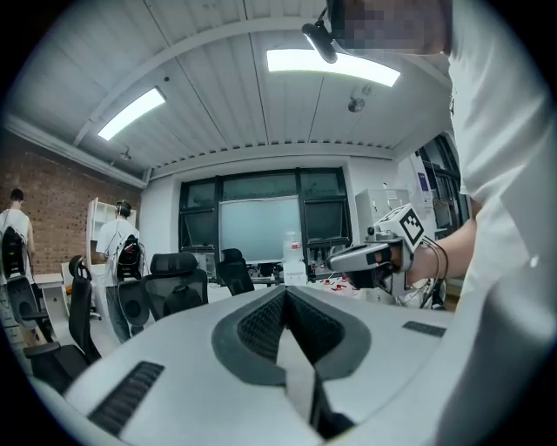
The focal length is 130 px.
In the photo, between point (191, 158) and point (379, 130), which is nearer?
point (379, 130)

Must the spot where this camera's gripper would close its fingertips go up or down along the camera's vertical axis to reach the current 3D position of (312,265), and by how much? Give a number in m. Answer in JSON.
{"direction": "down", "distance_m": 0.750}

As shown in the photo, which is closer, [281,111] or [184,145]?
[281,111]

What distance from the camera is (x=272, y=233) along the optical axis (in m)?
2.322

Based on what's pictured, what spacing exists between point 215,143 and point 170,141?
33.61 inches

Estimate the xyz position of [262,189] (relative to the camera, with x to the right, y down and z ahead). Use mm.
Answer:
(-342, -612, 2448)

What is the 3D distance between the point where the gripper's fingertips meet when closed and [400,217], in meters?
0.216

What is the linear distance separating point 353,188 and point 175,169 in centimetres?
347.5

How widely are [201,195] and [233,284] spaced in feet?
6.554

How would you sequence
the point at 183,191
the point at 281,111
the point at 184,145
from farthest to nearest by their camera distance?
the point at 183,191, the point at 184,145, the point at 281,111

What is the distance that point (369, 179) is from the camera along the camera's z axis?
2.246 meters

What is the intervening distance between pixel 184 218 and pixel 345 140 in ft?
11.399

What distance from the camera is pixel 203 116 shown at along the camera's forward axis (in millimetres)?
1520

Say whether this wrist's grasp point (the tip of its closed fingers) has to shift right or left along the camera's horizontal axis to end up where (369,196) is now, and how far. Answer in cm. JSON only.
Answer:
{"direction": "right", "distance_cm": 137.5}

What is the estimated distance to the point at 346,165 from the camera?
7.569 feet

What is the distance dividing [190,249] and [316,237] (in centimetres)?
247.9

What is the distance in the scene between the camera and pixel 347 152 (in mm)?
2156

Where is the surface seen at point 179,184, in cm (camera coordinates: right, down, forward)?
(-214.7, -79.9, 235.6)

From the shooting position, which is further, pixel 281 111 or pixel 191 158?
pixel 191 158

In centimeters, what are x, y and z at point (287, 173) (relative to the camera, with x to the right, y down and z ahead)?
(14.1, -94.1, 249.8)

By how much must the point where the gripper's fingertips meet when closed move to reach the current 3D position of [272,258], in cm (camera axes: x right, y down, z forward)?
(-14.4, 60.4, 219.4)

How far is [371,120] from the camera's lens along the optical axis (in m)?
1.487

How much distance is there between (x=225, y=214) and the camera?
2276 millimetres

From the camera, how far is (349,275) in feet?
0.716

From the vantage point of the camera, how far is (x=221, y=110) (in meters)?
1.479

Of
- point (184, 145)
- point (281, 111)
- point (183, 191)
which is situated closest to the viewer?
point (281, 111)

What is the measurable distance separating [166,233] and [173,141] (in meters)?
1.712
